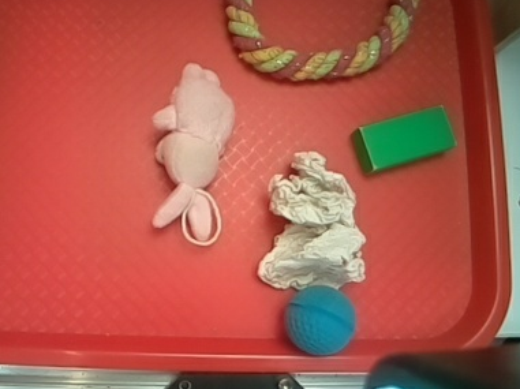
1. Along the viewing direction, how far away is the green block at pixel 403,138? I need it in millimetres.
284 millimetres
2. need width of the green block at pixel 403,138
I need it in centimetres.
3.1 centimetres
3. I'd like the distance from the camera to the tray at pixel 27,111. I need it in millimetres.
289 millimetres
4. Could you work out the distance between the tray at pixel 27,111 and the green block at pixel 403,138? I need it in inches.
9.5 inches
